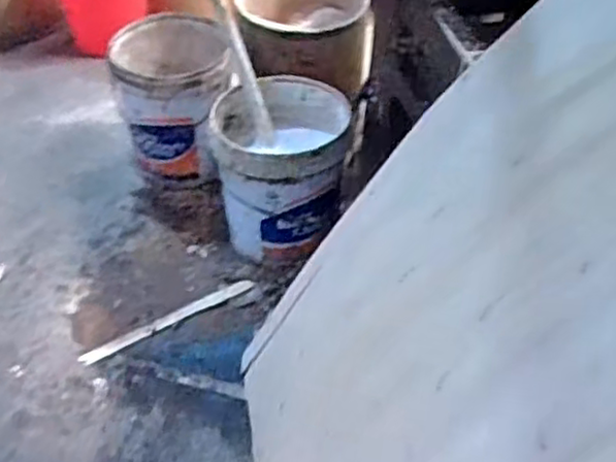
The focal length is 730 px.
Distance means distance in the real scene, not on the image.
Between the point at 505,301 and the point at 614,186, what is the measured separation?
0.187m

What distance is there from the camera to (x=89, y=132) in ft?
6.309

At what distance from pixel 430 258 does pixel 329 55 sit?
0.839 metres

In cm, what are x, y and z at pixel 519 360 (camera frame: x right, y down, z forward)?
(25.0, 15.3, 87.3)

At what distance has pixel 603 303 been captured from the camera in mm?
811

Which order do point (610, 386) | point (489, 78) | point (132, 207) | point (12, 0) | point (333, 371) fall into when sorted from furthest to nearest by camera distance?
point (12, 0), point (132, 207), point (333, 371), point (489, 78), point (610, 386)

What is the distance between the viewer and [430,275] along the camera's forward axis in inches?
40.37

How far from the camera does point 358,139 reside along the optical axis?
5.113 ft

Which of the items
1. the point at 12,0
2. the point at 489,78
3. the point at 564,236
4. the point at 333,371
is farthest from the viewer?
the point at 12,0

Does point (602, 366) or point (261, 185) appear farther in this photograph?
point (261, 185)

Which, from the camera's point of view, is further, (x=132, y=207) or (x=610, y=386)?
(x=132, y=207)

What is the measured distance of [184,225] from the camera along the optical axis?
5.622 feet

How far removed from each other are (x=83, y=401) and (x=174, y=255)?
15.67 inches

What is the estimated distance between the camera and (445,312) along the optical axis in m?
0.986

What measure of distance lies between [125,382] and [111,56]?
0.745 m

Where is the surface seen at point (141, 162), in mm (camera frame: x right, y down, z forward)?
(-413, -171, 1795)

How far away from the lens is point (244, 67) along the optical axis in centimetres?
151.7

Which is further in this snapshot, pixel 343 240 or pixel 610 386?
pixel 343 240

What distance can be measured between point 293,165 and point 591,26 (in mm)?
673

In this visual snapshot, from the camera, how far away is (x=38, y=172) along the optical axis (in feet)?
6.046

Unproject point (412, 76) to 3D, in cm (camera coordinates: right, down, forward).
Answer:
(18.3, -27.1, 128.8)

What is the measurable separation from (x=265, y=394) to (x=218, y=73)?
0.718 meters

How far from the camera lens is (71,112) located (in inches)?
78.06
